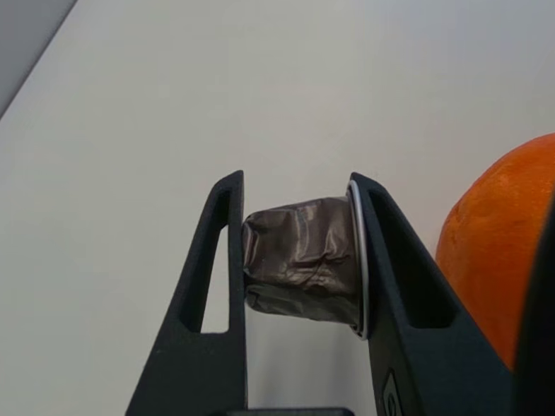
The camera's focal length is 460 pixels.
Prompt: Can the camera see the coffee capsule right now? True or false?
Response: True

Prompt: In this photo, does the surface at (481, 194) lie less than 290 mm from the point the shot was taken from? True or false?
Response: True

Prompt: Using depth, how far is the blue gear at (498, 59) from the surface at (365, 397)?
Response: I'd need a view that shows the blue gear, and this one doesn't.

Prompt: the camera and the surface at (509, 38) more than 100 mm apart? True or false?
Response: True

